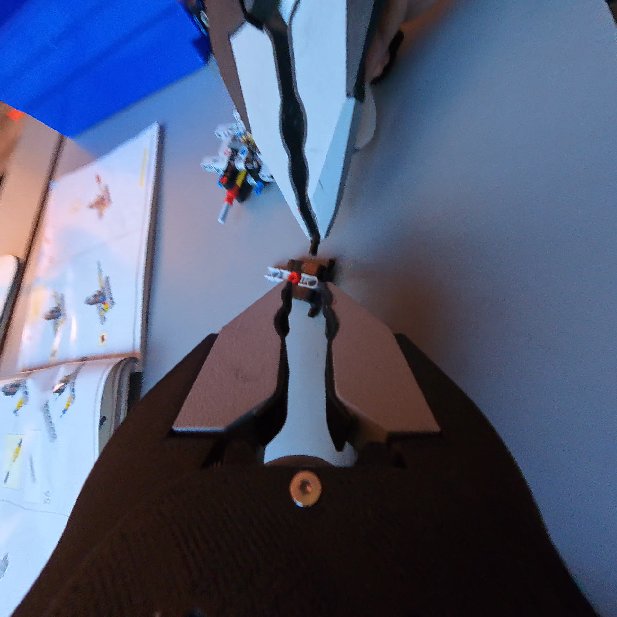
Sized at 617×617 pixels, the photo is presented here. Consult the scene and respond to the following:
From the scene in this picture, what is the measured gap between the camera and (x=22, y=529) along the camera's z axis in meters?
0.210

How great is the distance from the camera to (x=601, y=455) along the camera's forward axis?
105 millimetres

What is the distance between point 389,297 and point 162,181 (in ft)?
0.864

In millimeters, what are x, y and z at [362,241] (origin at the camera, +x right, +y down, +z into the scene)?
(35, -43, 167)

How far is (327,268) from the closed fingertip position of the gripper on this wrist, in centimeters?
2.2

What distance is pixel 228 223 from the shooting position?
0.716ft

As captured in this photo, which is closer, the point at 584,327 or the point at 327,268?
the point at 584,327

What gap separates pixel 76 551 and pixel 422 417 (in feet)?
0.244

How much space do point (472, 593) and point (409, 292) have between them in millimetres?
126

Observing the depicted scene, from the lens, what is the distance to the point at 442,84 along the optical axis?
6.70 inches

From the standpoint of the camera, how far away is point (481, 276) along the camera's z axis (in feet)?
0.448

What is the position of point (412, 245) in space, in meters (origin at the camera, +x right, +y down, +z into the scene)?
(0.062, -0.037, 0.154)

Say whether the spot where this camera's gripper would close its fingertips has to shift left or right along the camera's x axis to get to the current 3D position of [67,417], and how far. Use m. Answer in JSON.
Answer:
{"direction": "left", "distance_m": 0.189}

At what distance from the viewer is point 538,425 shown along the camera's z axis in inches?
4.50

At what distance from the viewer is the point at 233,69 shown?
13.1cm

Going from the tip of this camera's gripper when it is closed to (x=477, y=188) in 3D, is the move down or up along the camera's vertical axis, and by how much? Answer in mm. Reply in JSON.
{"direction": "up", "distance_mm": 53}

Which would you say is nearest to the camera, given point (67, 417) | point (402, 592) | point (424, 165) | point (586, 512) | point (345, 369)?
point (402, 592)

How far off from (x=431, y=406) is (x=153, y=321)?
230 millimetres

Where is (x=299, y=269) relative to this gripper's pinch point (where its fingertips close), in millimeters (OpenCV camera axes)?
(-6, -11, 17)

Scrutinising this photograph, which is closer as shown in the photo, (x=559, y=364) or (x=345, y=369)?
(x=345, y=369)

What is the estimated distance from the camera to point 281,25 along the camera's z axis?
128 mm

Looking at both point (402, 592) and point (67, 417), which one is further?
point (67, 417)

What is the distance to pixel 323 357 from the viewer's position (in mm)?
159

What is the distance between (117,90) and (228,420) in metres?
0.438

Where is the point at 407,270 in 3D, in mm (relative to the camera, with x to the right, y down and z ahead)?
(58, -23, 152)

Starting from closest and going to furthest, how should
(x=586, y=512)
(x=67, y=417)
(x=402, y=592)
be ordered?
(x=402, y=592) → (x=586, y=512) → (x=67, y=417)

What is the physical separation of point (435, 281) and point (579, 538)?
4.71 inches
